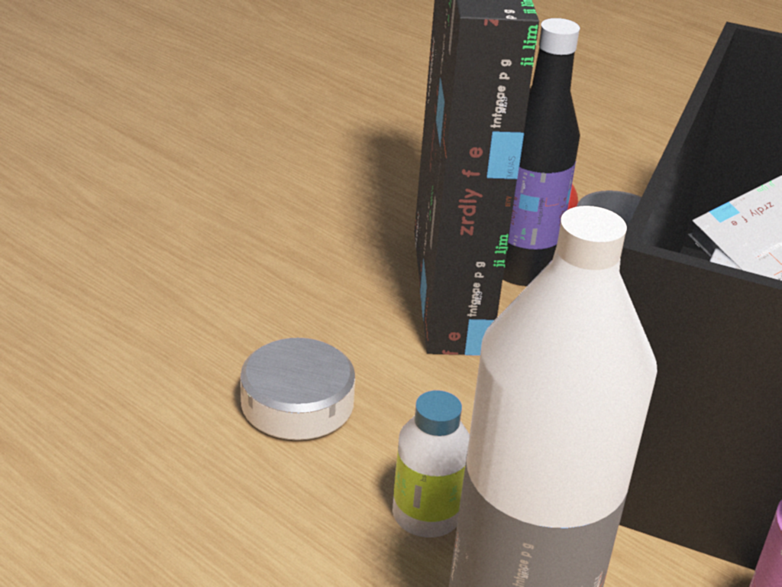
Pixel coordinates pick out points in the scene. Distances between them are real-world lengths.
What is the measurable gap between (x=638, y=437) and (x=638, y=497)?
218mm

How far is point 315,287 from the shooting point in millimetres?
1028

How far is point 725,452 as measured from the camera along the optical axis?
75.4 centimetres

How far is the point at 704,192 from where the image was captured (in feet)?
3.52

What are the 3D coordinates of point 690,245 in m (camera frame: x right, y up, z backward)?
(0.279, 0.044, -1.107)

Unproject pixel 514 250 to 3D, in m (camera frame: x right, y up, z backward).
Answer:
(0.107, 0.037, -1.030)

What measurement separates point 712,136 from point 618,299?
1.738ft

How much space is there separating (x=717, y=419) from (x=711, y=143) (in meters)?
0.38

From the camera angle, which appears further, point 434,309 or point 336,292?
point 336,292

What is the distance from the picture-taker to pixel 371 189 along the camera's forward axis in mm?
1166

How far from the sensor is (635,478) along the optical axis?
79.5 cm

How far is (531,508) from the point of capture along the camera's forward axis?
0.60 meters

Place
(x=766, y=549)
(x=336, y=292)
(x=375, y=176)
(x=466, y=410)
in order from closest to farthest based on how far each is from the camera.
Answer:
(x=766, y=549), (x=466, y=410), (x=336, y=292), (x=375, y=176)

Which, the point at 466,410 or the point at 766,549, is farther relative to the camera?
the point at 466,410

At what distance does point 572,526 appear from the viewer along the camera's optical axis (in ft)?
2.00

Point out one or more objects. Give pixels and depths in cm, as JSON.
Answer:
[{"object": "bottle", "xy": [431, 466], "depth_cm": 76.5}]

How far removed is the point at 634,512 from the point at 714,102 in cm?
36.6

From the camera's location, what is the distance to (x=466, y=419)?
901 millimetres
